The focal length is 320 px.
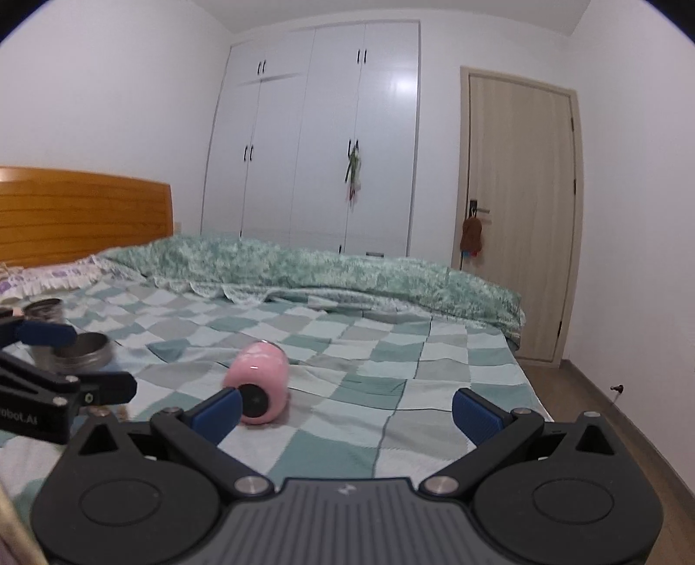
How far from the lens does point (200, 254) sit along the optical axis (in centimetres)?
129.0

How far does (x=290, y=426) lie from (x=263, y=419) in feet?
0.109

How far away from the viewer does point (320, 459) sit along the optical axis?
31.2 cm

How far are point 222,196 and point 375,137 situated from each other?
132.7cm

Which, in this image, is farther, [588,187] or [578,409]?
[588,187]

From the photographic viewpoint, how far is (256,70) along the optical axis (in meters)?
2.142

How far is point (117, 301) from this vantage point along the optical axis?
85.7 centimetres

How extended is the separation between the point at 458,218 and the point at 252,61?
228.5 centimetres

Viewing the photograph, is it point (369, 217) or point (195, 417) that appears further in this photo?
point (369, 217)

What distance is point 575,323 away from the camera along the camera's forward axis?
6.086 feet

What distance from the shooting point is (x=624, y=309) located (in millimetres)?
1264

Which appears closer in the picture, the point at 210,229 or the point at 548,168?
the point at 548,168

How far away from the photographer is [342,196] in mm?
2166

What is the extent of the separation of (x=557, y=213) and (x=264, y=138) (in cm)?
225.7

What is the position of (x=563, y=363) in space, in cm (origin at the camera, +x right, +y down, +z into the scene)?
(155.5, 34.8, 194.6)

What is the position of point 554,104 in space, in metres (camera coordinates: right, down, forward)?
(1.512, -1.545, 1.620)

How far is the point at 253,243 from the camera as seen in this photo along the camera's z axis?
1.355 meters

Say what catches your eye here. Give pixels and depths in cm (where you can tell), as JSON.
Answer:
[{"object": "wooden headboard", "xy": [83, 213], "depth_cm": 129.9}, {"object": "pink cup", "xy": [261, 383], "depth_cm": 35.7}, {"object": "steel-rimmed cup", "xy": [85, 350]}]
